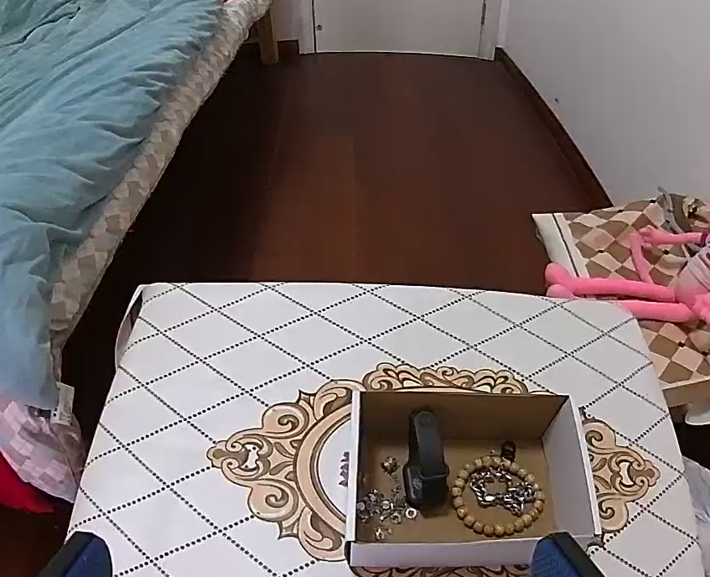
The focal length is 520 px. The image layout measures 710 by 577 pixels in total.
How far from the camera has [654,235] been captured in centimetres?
91.9

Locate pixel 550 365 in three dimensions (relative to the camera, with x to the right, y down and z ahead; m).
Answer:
(0.201, 0.072, 0.497)

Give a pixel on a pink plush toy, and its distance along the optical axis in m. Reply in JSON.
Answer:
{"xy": [691, 260], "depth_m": 0.834}

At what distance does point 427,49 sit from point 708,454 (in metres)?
2.164

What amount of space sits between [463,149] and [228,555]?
157.5 cm

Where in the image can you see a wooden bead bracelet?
(531, 517)

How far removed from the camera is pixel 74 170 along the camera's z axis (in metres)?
0.598

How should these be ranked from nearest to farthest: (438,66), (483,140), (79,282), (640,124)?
1. (79,282)
2. (640,124)
3. (483,140)
4. (438,66)

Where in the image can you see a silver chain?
[498, 487]

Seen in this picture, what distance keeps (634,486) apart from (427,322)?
266 mm

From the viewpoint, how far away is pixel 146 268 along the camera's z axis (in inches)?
49.19

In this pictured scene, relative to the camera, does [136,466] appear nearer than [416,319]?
Yes

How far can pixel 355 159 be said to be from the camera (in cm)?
161.4

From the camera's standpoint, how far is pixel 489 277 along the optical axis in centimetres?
125.1

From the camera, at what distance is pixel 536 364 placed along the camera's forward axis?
1.632 ft

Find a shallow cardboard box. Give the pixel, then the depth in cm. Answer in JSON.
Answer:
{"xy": [575, 466], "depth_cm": 35.6}

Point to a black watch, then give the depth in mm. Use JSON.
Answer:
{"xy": [422, 462], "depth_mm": 369}

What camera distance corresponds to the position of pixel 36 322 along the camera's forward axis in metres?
0.464

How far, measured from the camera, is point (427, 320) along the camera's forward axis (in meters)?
0.535

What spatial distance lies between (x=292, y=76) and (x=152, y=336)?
75.39 inches

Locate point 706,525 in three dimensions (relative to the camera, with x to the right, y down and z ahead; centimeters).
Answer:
(57.3, 33.9, 61.6)

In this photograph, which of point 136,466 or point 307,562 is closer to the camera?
point 307,562
